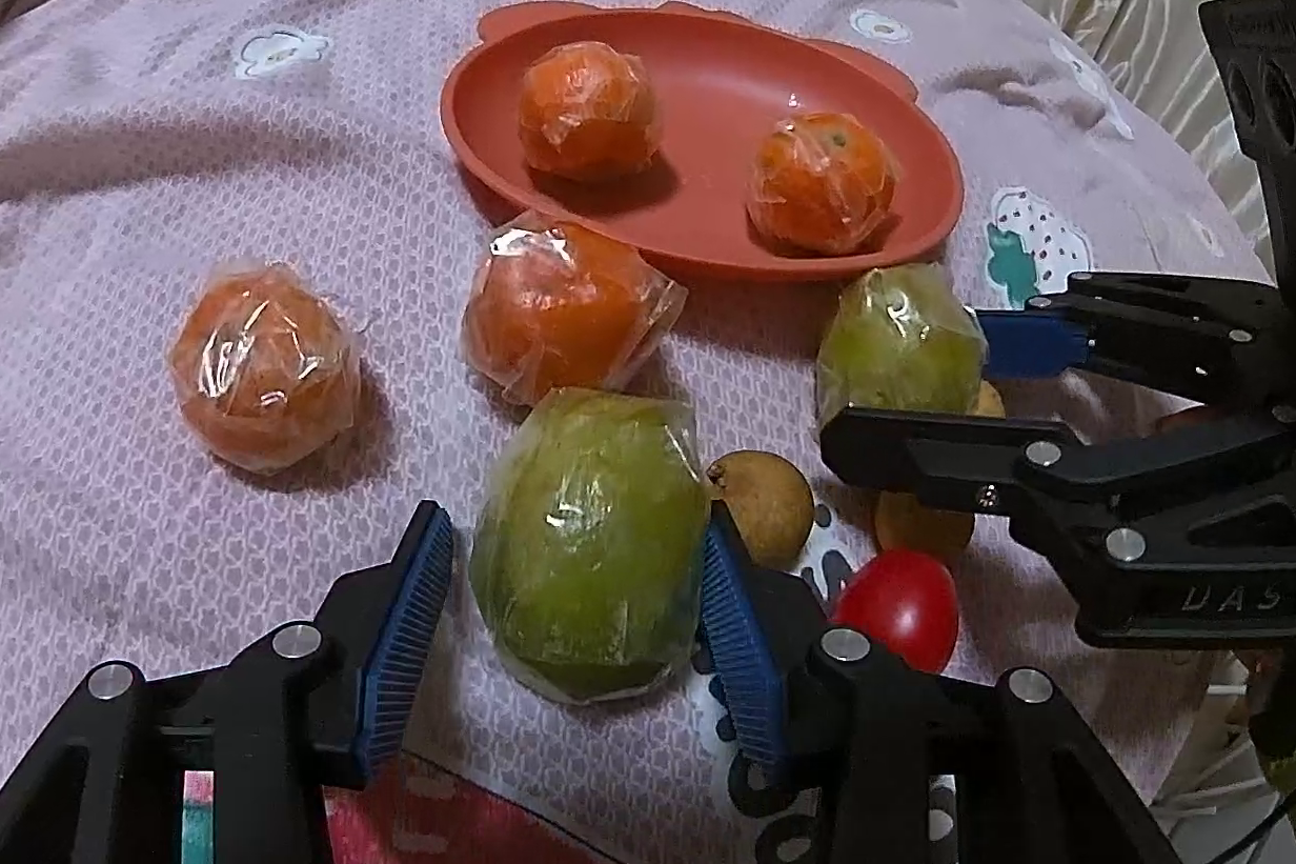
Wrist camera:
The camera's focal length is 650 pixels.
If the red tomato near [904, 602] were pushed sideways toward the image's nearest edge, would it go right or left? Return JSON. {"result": "right"}
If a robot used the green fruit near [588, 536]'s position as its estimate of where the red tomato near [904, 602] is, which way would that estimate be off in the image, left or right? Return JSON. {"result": "left"}
